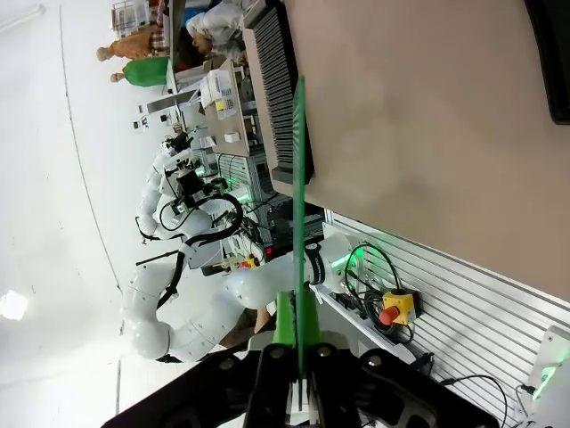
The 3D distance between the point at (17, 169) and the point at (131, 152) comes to 6.8 ft.
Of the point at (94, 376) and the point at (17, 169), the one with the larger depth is the point at (17, 169).
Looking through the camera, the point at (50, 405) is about 8.8 ft away.
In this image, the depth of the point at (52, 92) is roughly 12.9 ft.
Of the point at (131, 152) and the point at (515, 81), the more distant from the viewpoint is the point at (131, 152).
